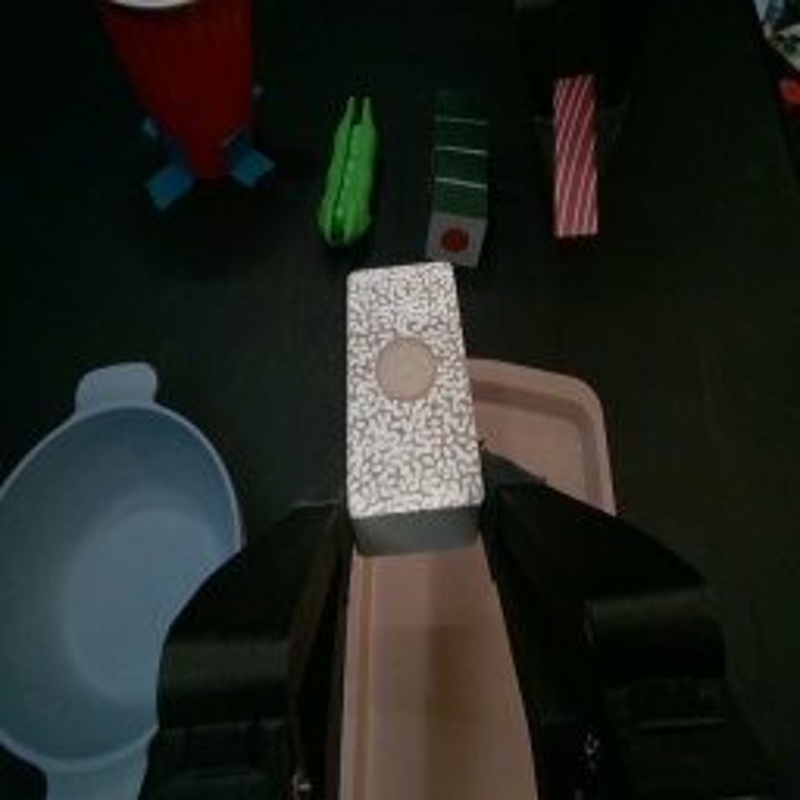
Operator: In this image, is the green sushi roll at (x=351, y=164) narrower than 0.051 metres? True or false?
Robot: True
Operator: Measure longest side of the green sushi roll at (x=351, y=164).
Robot: Roughly 0.100 metres at its longest.
Operator: Depth estimate for the pale blue round dish at (x=110, y=579), please.
Robot: Its depth is about 0.264 metres.
Operator: How far back from the lens is the pink tray at (x=451, y=664)?
Robot: The pink tray at (x=451, y=664) sits about 0.265 metres away.
